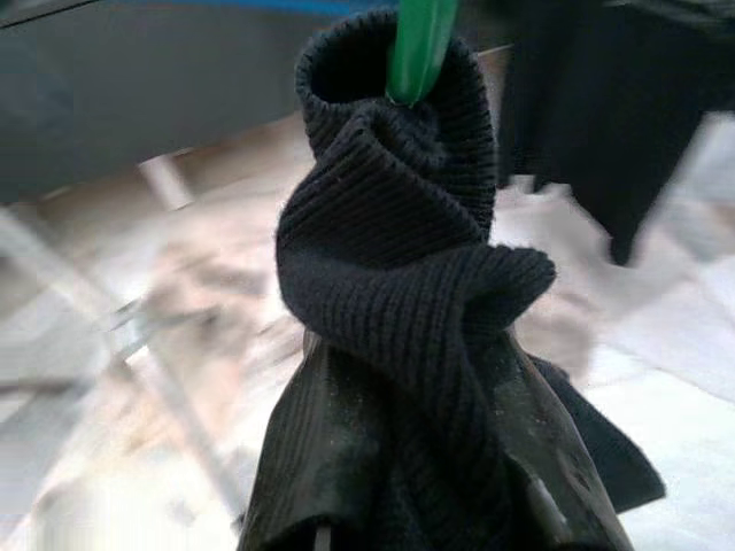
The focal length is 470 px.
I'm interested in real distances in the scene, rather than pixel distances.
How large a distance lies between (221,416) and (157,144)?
58.4 cm

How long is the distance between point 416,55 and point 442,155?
16 mm

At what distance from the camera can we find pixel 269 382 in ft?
2.84

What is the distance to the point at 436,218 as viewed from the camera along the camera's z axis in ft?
0.23

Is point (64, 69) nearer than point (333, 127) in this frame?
No

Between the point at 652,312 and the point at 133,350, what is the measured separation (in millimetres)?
879

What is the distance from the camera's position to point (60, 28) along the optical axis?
2.645ft

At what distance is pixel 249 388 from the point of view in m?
0.86

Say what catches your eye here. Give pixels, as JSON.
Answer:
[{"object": "green plastic hanger", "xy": [418, 47]}]

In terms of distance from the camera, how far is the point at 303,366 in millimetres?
68

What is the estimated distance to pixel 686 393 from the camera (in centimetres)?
77.6

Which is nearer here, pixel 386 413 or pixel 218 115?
pixel 386 413

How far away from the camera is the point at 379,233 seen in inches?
2.76

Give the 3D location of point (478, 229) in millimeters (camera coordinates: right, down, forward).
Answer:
(17, -7, 74)

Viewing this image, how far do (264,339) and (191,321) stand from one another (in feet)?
0.58

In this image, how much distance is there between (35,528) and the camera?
0.77 m

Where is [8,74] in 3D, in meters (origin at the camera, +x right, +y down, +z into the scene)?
(-0.649, -0.360, 0.829)
